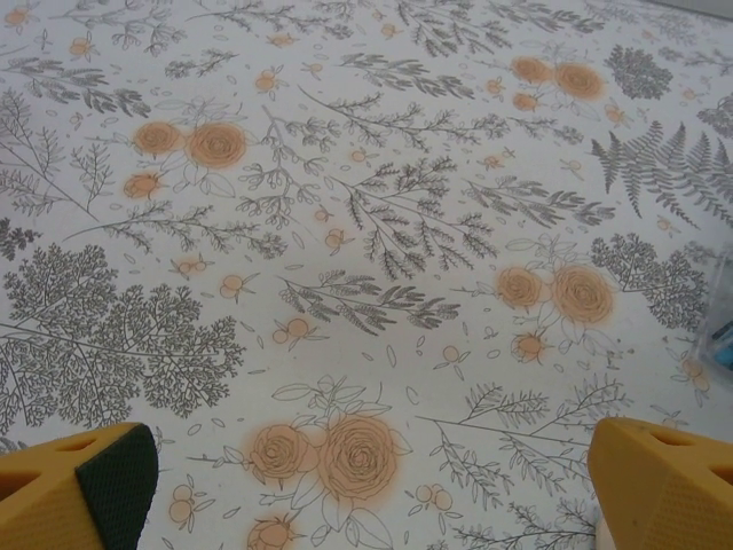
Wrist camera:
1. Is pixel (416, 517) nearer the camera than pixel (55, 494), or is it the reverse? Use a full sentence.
Comparing how far pixel (416, 517) and pixel (55, 494) are from the camera, the nearer is pixel (55, 494).
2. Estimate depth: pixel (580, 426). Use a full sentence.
Seen from the camera, pixel (580, 426) lies at a depth of 25.4 centimeters.
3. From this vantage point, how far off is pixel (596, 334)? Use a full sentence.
The depth of pixel (596, 334) is 27.8 centimeters.
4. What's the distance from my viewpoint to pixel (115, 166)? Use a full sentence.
In this image, the depth of pixel (115, 166) is roughly 29.3 centimeters.
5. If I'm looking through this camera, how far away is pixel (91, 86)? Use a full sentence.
Pixel (91, 86) has a depth from the camera of 31.8 centimeters.
